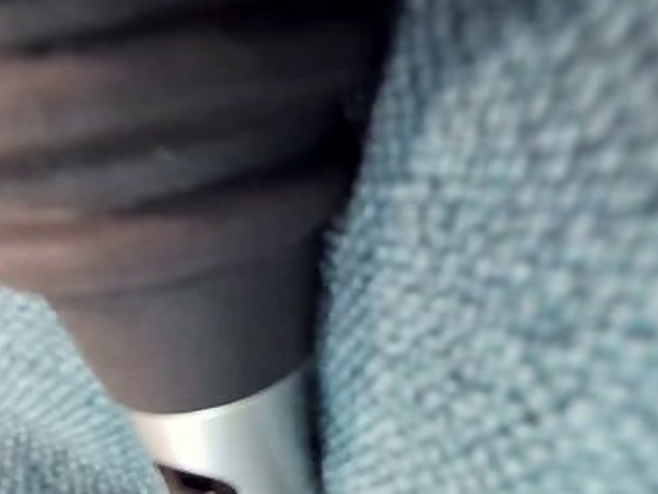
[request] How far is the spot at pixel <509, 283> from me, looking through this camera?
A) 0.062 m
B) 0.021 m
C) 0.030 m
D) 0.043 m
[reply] D
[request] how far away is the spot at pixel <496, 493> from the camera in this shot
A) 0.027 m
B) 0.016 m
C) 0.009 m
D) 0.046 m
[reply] D
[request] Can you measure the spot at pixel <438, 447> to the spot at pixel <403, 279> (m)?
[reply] 0.022 m
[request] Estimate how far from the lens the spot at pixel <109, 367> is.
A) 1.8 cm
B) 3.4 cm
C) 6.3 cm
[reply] C
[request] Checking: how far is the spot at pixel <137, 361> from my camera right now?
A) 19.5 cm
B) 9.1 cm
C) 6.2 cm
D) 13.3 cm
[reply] C
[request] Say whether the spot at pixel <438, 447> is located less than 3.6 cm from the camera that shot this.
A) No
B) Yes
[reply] A
